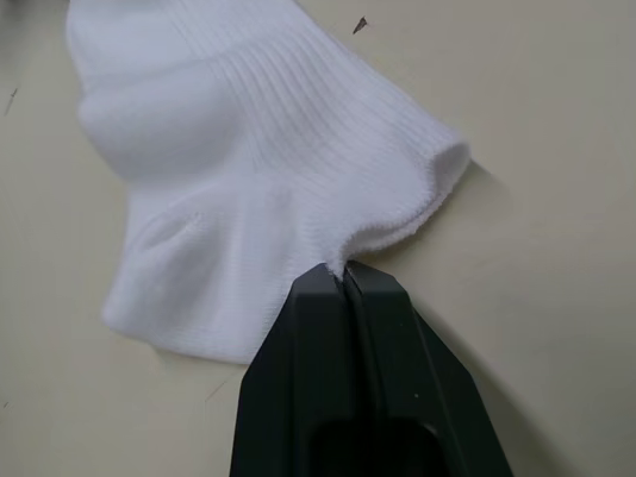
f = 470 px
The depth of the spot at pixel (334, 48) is 0.13 meters.
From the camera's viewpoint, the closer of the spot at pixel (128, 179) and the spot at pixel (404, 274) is the spot at pixel (404, 274).
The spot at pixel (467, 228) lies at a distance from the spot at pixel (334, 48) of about 0.06 meters.
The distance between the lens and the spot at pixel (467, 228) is 0.10 meters.
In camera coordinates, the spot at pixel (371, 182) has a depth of 0.11 meters.
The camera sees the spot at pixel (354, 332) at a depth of 0.07 meters.
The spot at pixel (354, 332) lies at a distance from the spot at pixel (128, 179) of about 0.09 meters.
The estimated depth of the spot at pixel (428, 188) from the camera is 0.10 meters.
